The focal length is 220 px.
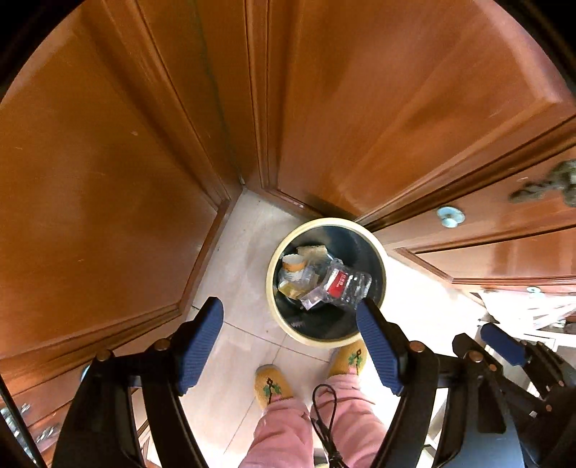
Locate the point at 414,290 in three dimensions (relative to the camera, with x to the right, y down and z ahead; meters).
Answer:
(0.404, 0.147, 0.608)

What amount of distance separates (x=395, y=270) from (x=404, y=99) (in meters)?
0.56

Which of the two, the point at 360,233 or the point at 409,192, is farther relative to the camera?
the point at 360,233

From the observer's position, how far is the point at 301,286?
0.53 metres

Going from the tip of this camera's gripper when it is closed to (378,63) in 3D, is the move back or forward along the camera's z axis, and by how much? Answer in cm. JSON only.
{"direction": "back", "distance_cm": 2.0}

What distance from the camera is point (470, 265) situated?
0.34 m

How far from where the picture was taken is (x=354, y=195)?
338 mm

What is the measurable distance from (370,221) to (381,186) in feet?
0.43

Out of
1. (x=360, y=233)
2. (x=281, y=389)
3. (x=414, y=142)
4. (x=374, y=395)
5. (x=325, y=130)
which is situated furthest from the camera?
(x=374, y=395)

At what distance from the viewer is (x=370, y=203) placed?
1.101ft

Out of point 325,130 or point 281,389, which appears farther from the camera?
point 281,389

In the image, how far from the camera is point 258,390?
20.19 inches

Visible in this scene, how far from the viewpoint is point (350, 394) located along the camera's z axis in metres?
0.45

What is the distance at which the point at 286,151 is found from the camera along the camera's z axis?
1.001ft

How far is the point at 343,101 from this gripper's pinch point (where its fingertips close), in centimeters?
17.7

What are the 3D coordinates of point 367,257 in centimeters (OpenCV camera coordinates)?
(17.0, 2.8, 44.5)

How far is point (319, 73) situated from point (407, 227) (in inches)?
10.89

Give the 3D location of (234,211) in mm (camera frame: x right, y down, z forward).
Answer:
(-139, -86, 581)

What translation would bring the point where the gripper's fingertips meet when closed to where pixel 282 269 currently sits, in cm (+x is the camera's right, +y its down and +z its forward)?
(-0.9, 2.4, 38.6)

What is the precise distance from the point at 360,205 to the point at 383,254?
4.42 inches

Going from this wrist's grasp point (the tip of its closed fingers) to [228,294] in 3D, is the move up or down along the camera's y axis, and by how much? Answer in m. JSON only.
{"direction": "down", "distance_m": 0.098}

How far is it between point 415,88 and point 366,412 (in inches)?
22.72

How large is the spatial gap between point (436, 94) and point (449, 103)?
0.01m

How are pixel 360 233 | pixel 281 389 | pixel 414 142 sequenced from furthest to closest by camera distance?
pixel 281 389 → pixel 360 233 → pixel 414 142

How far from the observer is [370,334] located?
3.75 inches

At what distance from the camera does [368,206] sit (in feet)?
1.15

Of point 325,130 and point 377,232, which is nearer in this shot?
point 325,130
